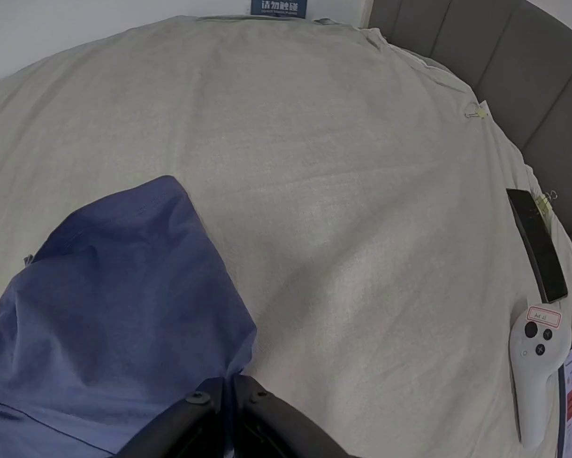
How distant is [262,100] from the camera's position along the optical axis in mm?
289

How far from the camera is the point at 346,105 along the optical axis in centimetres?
30.5

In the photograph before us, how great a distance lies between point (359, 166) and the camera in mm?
242

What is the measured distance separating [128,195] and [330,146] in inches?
7.24

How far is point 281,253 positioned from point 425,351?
0.412ft

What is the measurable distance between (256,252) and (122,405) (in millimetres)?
128

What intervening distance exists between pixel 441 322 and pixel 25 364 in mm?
294

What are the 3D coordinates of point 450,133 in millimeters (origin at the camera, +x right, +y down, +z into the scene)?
(231, -135, 320)

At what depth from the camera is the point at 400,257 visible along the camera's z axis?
0.196m

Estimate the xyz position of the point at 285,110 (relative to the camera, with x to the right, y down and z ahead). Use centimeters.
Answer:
(0.3, -13.1, 28.1)

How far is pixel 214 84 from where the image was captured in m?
0.304

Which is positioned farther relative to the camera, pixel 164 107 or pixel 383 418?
pixel 164 107

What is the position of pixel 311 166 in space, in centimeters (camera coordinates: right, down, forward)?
(2.3, -5.5, 23.2)

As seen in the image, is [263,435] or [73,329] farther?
[73,329]

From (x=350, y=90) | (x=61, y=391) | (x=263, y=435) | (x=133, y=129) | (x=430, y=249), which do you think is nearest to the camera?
(x=263, y=435)

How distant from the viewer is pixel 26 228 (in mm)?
155

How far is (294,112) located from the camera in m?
0.281

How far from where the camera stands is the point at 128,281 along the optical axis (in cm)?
14.2

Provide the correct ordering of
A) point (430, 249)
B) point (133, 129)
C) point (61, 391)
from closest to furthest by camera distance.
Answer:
1. point (61, 391)
2. point (430, 249)
3. point (133, 129)

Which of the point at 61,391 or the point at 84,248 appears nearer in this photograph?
the point at 61,391

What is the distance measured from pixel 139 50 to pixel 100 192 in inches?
15.83

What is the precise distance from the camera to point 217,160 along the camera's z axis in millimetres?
222

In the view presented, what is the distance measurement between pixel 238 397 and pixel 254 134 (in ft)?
0.748
